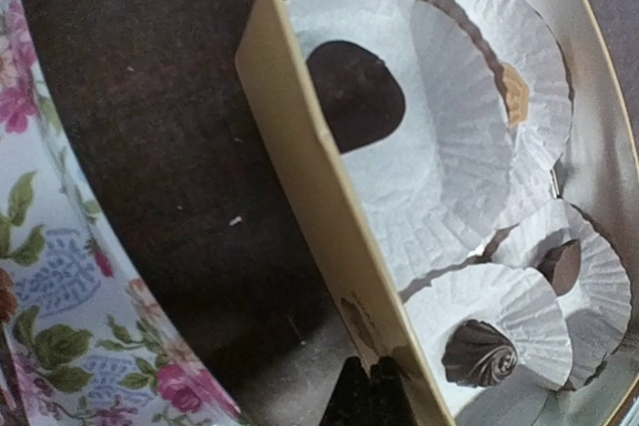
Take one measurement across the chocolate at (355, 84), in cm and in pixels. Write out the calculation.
Actual size: about 3.5 cm
Edge pixels: (339, 39), (377, 141)
Size in pixels = sqrt((377 - 339)^2 + (141 - 39)^2) = 109 px
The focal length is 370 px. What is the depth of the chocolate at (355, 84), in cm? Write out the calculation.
Depth = focal length * actual size / size in pixels = 370 * 3.5 / 109 = 11.9 cm
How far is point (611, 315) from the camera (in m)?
0.14
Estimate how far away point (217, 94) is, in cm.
10.4
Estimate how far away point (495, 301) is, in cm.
13.1
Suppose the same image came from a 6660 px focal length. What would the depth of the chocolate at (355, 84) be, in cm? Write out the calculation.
Depth = focal length * actual size / size in pixels = 6660 * 3.5 / 109 = 213.9 cm
